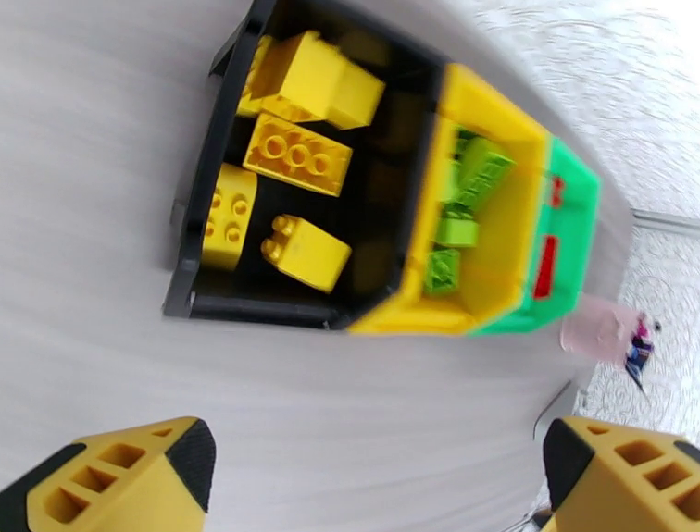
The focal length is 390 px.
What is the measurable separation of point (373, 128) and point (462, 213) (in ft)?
0.34

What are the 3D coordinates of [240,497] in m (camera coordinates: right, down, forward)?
(-0.095, 0.195, 0.274)

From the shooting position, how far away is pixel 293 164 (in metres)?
0.22

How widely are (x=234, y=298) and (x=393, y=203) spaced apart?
10.0 centimetres

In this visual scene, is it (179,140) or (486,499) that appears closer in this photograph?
(179,140)

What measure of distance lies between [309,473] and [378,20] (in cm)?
34.2

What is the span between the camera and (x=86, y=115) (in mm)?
167

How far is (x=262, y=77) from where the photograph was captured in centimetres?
19.1

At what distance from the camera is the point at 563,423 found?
0.269 feet

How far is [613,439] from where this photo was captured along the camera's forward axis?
0.07 m

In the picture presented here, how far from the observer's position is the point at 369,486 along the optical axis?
13.91 inches

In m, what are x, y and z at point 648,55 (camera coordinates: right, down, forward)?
(0.290, -0.208, 0.243)

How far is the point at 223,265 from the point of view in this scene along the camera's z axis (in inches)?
8.59

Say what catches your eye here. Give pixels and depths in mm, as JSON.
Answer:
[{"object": "pink cup", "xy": [599, 329], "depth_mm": 442}, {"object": "yellow bricks", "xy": [299, 158], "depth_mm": 222}, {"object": "green bricks", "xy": [461, 191], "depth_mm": 285}]

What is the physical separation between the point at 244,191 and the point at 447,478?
1.392 feet

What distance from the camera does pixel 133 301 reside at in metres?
0.21

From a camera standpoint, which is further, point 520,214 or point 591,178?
point 591,178

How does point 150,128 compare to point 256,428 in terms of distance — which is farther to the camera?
point 256,428
